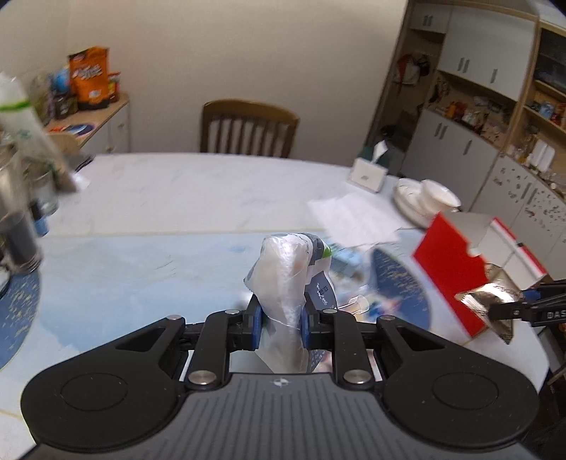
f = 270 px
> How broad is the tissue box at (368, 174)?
3.5 inches
